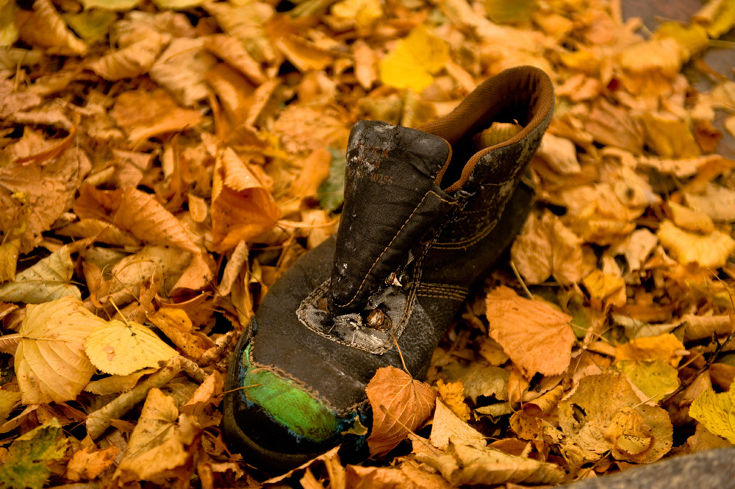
1. Okay, and how long is the worn leather boot at (383,270)?
27.0 centimeters
2. Determine the physical width of the fallen leaf at (601,415).
6.5 centimeters
3. How distant is the boot tongue at (385,206) from the dry leaf at (54,351)?
20.0 centimeters
4. How far off is the worn leather boot at (383,270) from whoever took this picture?
33.8 centimeters
5. How broad is the dry leaf at (54,351)?
6.0 centimeters
